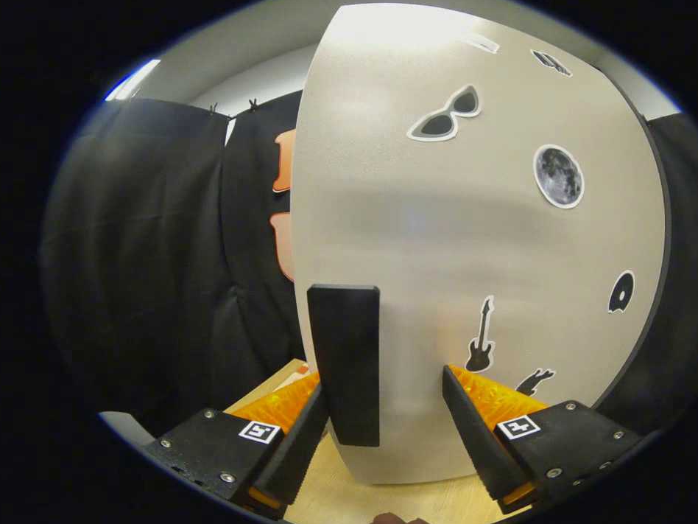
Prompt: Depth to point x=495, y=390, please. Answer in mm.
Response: Roughly 91 mm.

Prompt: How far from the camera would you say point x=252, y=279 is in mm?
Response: Roughly 861 mm.

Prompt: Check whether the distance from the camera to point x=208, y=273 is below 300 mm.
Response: No.

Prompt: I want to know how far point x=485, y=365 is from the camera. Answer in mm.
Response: Roughly 129 mm.

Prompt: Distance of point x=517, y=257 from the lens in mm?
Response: Roughly 118 mm.

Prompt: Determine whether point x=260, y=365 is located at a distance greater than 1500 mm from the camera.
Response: No.

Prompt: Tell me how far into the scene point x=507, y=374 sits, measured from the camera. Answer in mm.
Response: Roughly 127 mm.

